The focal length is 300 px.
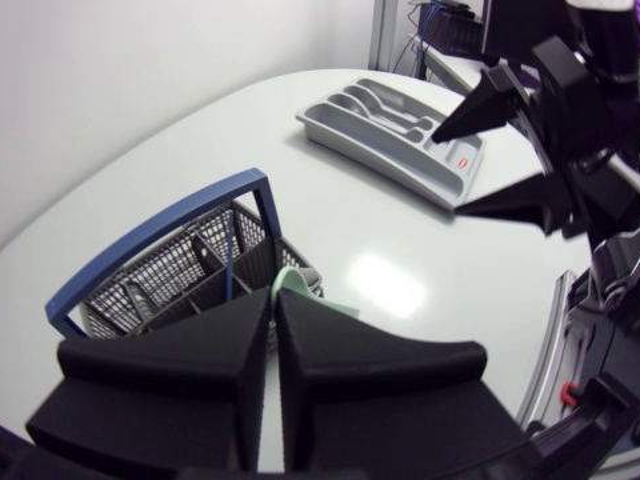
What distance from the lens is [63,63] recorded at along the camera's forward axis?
0.33 metres

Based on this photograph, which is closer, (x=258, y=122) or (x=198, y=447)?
(x=198, y=447)

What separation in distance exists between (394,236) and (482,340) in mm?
213

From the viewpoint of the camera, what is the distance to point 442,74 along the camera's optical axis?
1109 millimetres

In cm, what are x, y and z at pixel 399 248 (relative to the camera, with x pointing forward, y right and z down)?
(45.6, 12.3, 1.4)

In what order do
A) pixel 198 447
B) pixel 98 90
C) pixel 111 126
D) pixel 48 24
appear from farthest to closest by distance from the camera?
pixel 111 126, pixel 98 90, pixel 48 24, pixel 198 447

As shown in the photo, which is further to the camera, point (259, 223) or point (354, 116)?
point (354, 116)

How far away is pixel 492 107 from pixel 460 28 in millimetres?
1187

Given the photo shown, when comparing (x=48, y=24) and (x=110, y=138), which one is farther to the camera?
(x=110, y=138)

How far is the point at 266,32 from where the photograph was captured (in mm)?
709

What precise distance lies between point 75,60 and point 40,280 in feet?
1.39

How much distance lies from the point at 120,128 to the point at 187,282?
44.0 centimetres

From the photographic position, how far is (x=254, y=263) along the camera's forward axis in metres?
0.31

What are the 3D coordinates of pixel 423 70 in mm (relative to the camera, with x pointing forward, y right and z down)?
(1283, 551, -827)

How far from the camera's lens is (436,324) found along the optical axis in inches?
15.15

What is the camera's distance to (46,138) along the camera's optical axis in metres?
0.38

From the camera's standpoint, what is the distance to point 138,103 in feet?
1.75

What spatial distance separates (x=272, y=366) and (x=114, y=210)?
404 mm

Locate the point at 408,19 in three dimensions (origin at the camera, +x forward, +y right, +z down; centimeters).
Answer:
(115.6, 48.8, -106.0)

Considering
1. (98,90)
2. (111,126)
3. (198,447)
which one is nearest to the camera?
(198,447)

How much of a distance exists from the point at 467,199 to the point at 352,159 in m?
0.24

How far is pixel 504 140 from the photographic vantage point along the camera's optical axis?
680 mm

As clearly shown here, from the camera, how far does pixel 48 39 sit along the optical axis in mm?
276
